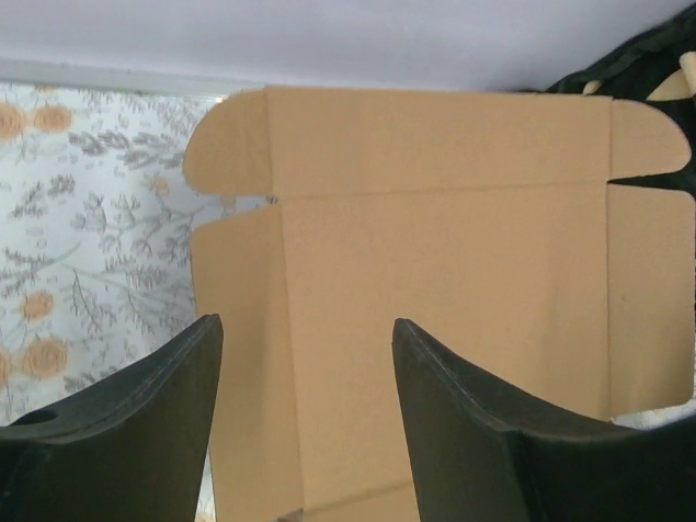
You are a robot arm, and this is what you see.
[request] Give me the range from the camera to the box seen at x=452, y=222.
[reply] About 0.296 m.
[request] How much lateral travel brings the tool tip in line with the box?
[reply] Something like 0.087 m to the right.
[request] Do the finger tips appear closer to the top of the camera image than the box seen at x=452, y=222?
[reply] No.
